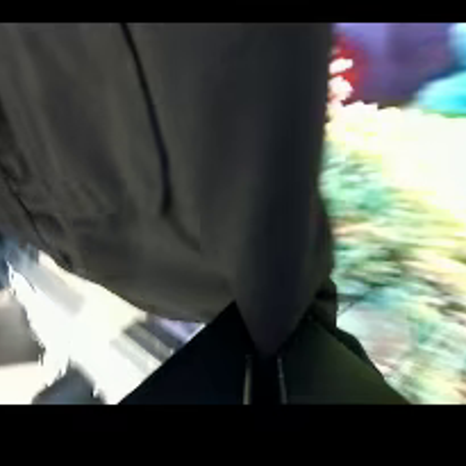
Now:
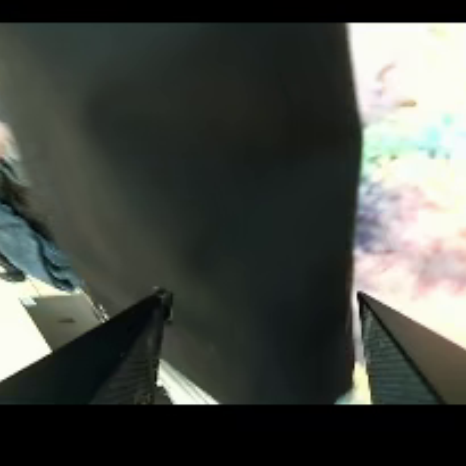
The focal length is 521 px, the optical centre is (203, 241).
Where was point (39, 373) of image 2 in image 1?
on the gripper
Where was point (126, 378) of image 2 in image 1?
on the gripper
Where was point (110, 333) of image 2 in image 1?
on the gripper
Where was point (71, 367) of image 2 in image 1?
on the gripper
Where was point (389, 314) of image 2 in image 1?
on the gripper
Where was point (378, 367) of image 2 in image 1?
on the gripper
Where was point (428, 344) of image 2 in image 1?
on the gripper
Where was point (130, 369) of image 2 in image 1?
on the gripper
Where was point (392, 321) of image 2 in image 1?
on the gripper
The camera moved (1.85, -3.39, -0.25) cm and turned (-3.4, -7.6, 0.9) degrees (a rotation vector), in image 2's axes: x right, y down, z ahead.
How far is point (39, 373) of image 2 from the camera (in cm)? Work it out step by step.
In image 1: it moves with the camera, so can't triangulate
Estimated depth ≈ 11.0 cm
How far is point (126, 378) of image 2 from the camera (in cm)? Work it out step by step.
In image 1: it moves with the camera, so can't triangulate
Estimated depth ≈ 12.8 cm
